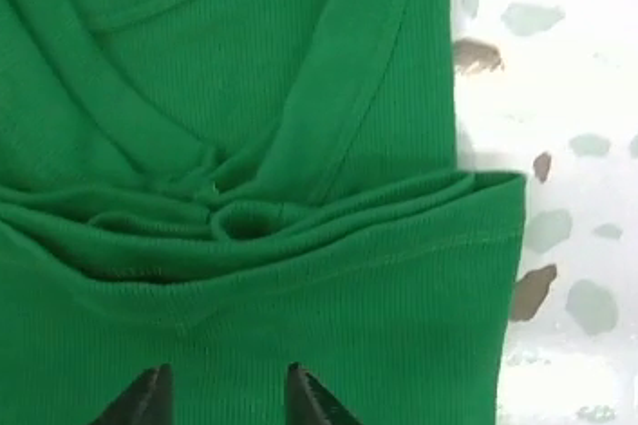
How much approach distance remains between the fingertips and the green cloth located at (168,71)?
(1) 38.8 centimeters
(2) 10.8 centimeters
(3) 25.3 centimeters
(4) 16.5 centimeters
2
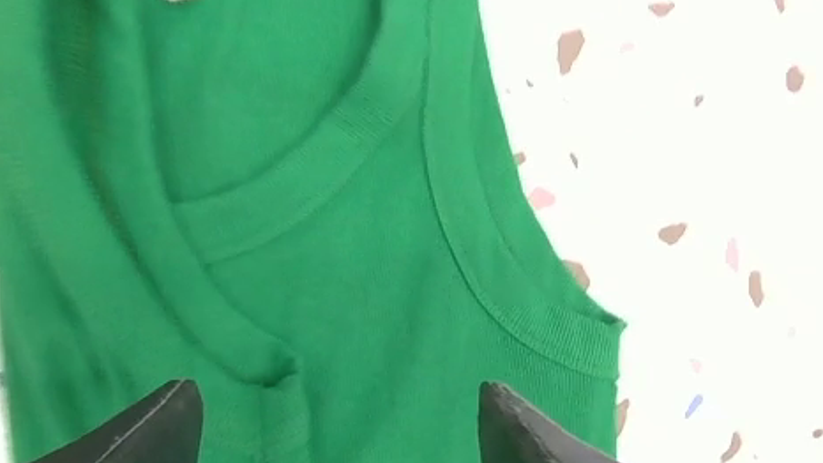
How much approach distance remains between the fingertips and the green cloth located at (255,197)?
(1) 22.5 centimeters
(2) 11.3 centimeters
2
